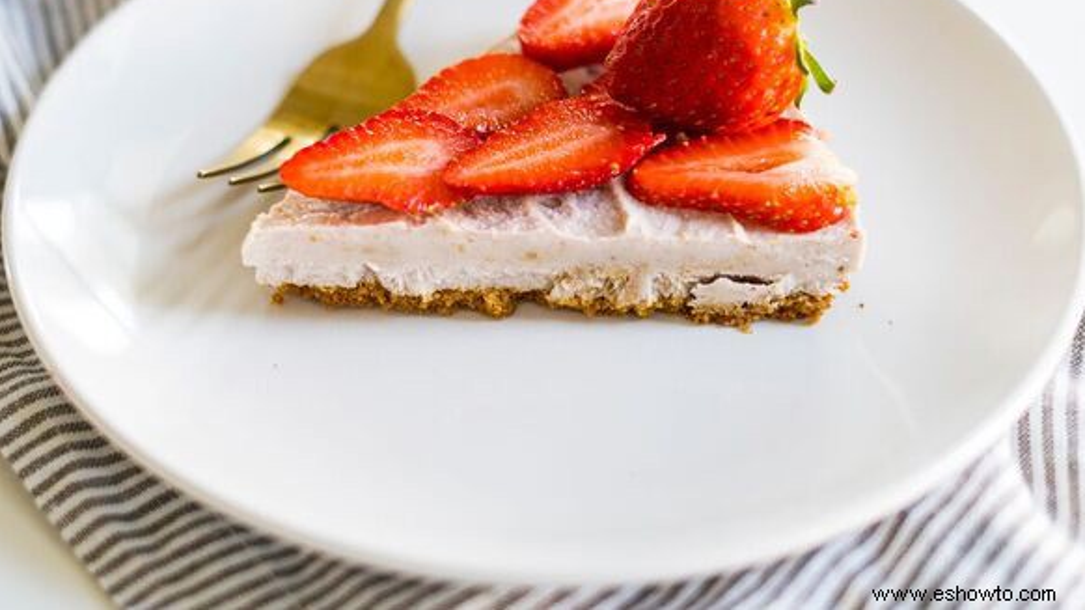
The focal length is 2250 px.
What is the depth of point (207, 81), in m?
0.500
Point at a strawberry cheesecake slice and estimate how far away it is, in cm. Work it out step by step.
Position in the image: (590, 163)
Opposite edges: (243, 247), (830, 90)
Apparent span = sqrt((830 - 243)^2 + (247 - 90)^2) = 608 px
Actual span ≈ 11.8 cm
Depth = focal length * actual span / apparent span = 2250 * 11.8 / 608 = 43.7 cm
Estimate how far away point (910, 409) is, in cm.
40.9
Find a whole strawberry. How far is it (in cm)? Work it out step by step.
Position in the image: (716, 45)
Opposite edges: (610, 94), (811, 0)
Apparent span = sqrt((811 - 610)^2 + (94 - 0)^2) = 222 px
Actual span ≈ 4.2 cm
Depth = focal length * actual span / apparent span = 2250 * 4.2 / 222 = 42.6 cm
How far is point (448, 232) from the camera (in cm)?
43.8
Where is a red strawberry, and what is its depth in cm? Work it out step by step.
Position in the image: (752, 178)
Opposite edges: (632, 172), (852, 183)
Apparent span = sqrt((852 - 632)^2 + (183 - 172)^2) = 220 px
Actual span ≈ 4.2 cm
Depth = focal length * actual span / apparent span = 2250 * 4.2 / 220 = 43.0 cm
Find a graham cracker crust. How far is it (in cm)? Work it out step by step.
Position in the image: (543, 299)
Opposite edges: (274, 293), (823, 310)
Apparent span = sqrt((823 - 274)^2 + (310 - 293)^2) = 549 px
Actual span ≈ 10.8 cm
Depth = focal length * actual span / apparent span = 2250 * 10.8 / 549 = 44.3 cm
